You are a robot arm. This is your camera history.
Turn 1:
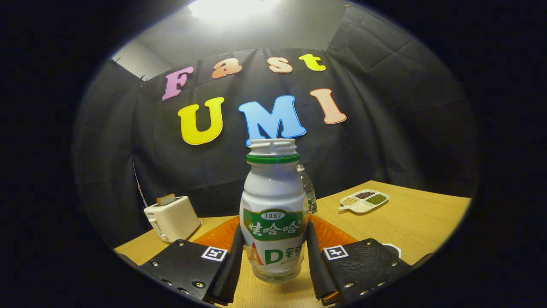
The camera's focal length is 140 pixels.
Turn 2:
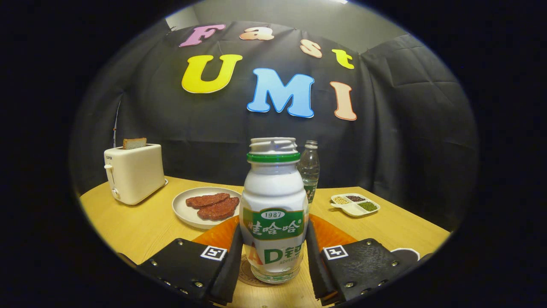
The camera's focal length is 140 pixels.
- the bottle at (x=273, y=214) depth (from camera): 0.087 metres
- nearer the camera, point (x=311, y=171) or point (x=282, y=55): point (x=311, y=171)
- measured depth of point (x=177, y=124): 0.514 metres
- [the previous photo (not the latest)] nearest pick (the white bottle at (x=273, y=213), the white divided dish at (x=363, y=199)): the white bottle
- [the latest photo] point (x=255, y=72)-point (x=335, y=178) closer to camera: point (x=255, y=72)
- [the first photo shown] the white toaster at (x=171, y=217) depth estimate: 0.304 metres
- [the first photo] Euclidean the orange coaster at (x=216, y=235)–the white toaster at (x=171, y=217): 0.382 metres
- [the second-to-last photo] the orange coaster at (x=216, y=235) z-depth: 0.088 metres
